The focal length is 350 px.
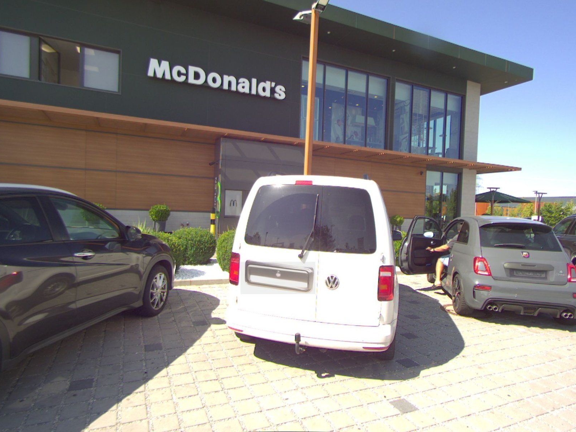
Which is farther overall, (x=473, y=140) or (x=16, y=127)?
(x=473, y=140)

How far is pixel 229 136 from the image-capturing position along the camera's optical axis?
13503 millimetres

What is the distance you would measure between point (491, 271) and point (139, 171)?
12.0m

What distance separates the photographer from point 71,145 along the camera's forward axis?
12.3 m

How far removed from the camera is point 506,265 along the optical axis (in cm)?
506

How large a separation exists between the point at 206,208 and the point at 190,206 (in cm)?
66

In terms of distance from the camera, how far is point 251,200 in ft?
11.4

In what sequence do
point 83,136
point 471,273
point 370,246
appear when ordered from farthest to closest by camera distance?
1. point 83,136
2. point 471,273
3. point 370,246

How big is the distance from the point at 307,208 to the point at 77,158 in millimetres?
11978

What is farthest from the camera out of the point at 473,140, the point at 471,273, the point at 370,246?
the point at 473,140

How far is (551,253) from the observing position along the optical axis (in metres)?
4.92

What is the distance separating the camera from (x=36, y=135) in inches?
469

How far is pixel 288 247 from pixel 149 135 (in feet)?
38.9

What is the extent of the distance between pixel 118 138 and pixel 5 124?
3284 millimetres

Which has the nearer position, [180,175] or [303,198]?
[303,198]

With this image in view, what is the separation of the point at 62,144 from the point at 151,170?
9.71ft

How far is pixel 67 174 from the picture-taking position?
12.3 metres

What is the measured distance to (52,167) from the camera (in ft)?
39.7

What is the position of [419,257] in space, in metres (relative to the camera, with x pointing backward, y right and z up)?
(-6.86, 2.54, -0.77)

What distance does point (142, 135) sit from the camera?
43.4 feet

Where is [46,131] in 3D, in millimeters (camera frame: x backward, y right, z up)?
(-12014, -8158, 2739)

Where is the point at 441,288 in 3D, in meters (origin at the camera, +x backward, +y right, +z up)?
(-6.73, 2.92, -1.33)

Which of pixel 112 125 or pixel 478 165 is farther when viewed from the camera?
pixel 478 165
